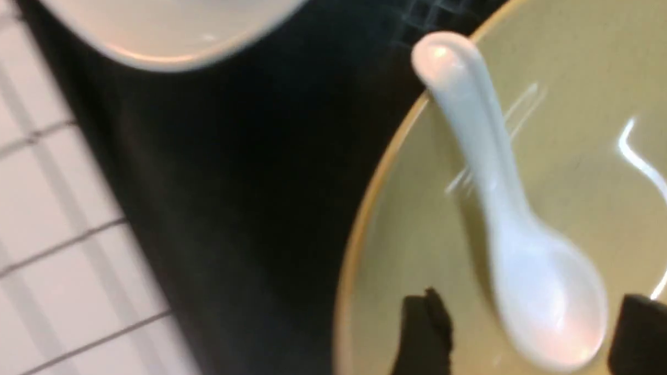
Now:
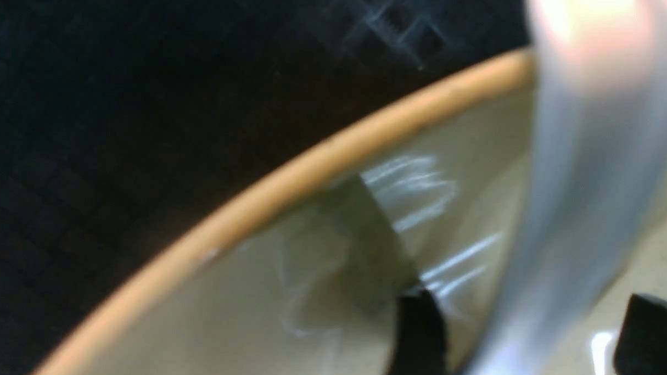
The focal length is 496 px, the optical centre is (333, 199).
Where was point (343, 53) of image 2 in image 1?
[412, 21]
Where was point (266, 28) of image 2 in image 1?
[361, 23]
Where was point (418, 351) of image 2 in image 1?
on the gripper
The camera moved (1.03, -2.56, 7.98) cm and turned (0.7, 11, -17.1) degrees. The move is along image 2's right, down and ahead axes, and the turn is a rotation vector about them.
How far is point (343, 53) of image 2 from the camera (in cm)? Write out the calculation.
Same point in image 1: (412, 21)
Lens distortion: small
Corrected for the turn = (412, 21) rotated by (-0.7, -11, 17.1) degrees = (364, 48)
Parallax in x = 364 − 343 = 21 px
Pixels from centre = 364 − 333 = 31 px
Depth = (focal length × move right − pixels from centre × move ahead) / parallax = (496 × 1.03 − 31 × 7.98) / 21 = (510.88 − 247.38) / 21 = 263.5 / 21 = 12.5 cm
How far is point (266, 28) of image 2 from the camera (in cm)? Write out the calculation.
Same point in image 1: (361, 23)
Lens distortion: small
Corrected for the turn = (361, 23) rotated by (-0.7, -11, 17.1) degrees = (316, 32)
Parallax in x = 316 − 266 = 50 px
Pixels from centre = 316 − 333 = -17 px
Depth = (focal length × move right − pixels from centre × move ahead) / parallax = (496 × 1.03 − (-17) × 7.98) / 50 = (510.88 − (-135.66)) / 50 = 646.54 / 50 = 12.9 cm
